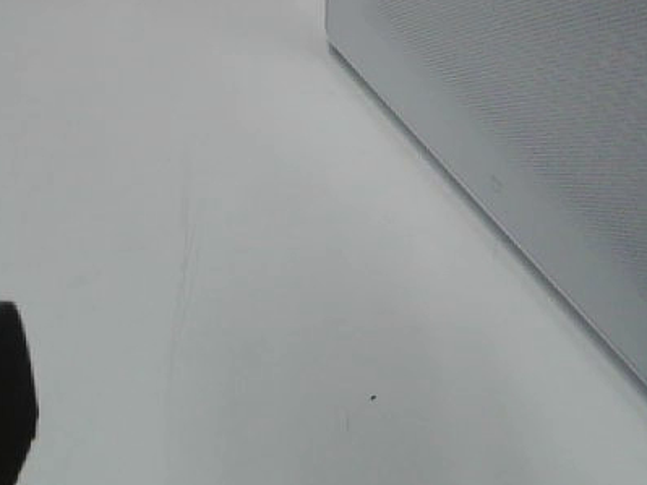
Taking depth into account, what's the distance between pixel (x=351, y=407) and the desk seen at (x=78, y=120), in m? 0.247 metres
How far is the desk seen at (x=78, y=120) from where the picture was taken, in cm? 49.5 centimetres
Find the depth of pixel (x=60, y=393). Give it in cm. 39.2 centimetres
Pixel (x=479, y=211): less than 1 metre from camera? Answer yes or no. yes
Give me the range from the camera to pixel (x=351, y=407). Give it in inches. 15.3 inches
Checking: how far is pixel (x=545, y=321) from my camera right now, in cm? 41.7 centimetres
